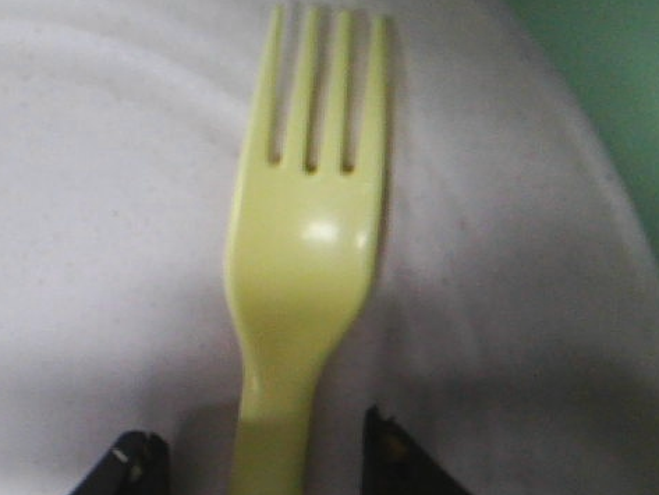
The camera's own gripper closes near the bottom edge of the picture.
How far are the pincers' tips from the fork in cm?
4.3 cm
